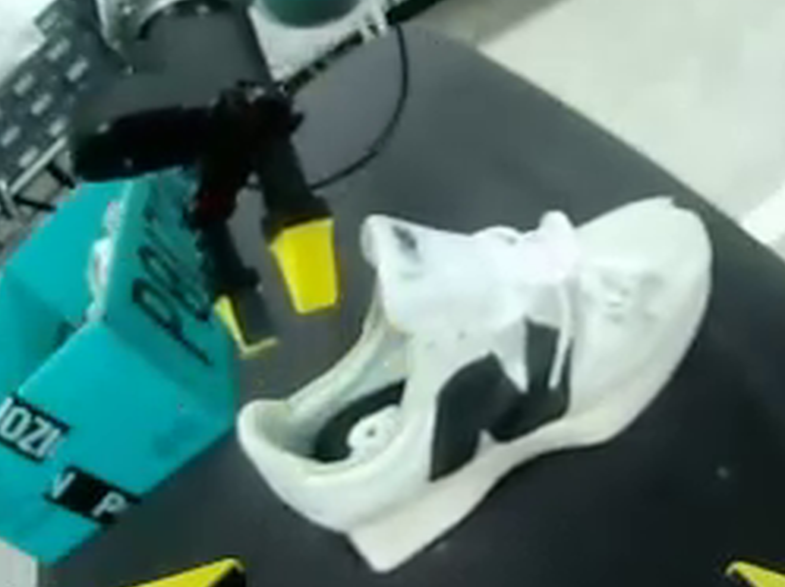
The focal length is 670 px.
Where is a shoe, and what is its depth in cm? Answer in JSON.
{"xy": [509, 348], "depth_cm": 33.7}
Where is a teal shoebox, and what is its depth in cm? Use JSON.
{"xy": [83, 405], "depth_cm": 45.2}
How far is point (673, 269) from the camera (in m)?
0.351
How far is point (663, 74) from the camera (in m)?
1.964
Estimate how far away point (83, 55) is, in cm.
227.5
